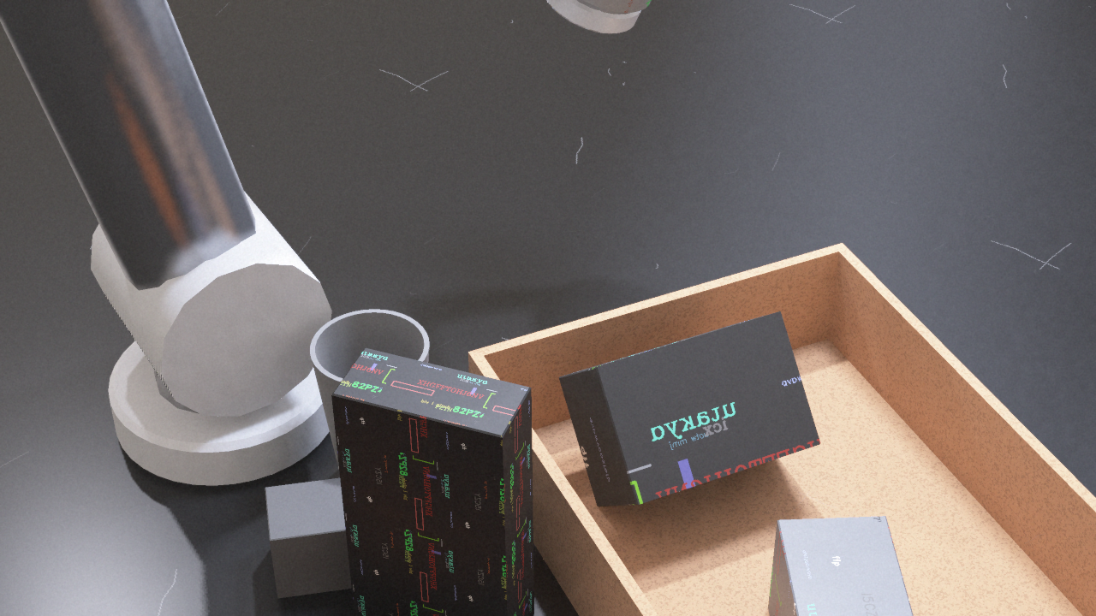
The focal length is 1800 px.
the box at (435, 489) z-depth: 91.1 centimetres
depth at the block at (307, 537): 98.9 centimetres
true distance the box at (435, 489) to the block at (307, 537): 11.4 centimetres
the spot at (104, 601) camera range: 101.4 centimetres
estimated depth of the spot at (355, 212): 131.1 centimetres
distance camera to the spot at (263, 447): 107.3 centimetres
